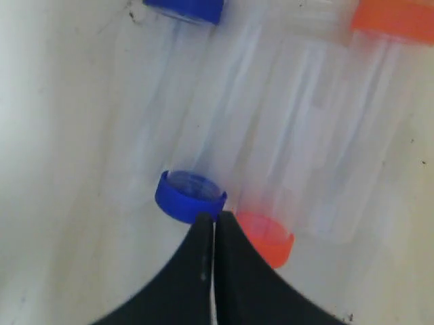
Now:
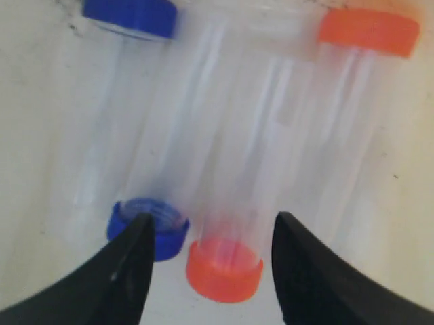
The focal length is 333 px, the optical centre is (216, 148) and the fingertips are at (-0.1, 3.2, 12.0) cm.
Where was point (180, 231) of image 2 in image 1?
[220, 201]
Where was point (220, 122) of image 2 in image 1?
[257, 103]
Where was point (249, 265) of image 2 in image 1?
[281, 238]
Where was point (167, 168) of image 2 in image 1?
[209, 145]
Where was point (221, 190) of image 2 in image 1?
[256, 169]
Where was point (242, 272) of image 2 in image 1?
[274, 244]
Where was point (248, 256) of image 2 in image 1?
[280, 231]
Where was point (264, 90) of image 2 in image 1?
[299, 75]
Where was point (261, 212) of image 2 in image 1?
[292, 193]
